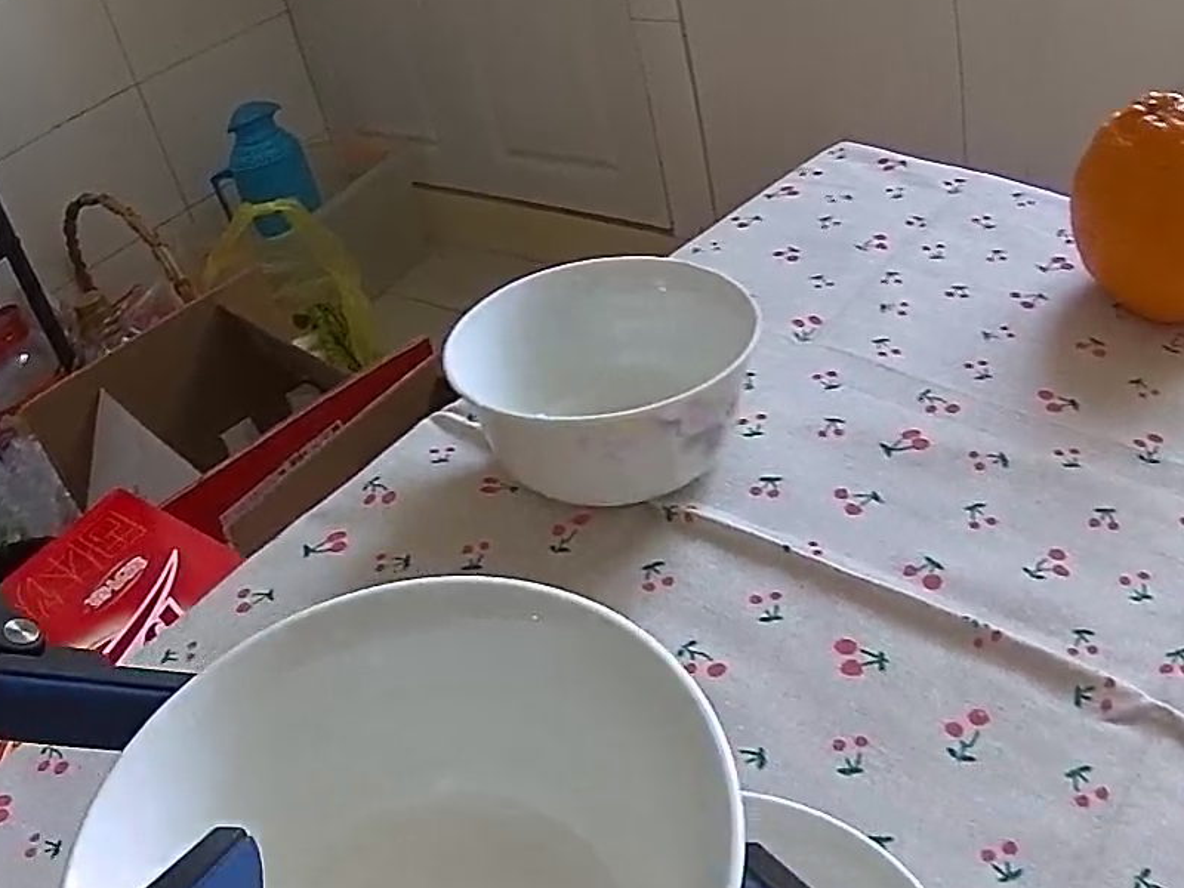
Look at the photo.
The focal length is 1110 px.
Moving the cherry-print cloth at 1118,625 over to the smaller bowl at 600,373 requires a horizontal shift in the frame to the left.
Looking at the image, the smaller bowl at 600,373 is positioned relative to the cherry-print cloth at 1118,625 in this vertical direction: up.
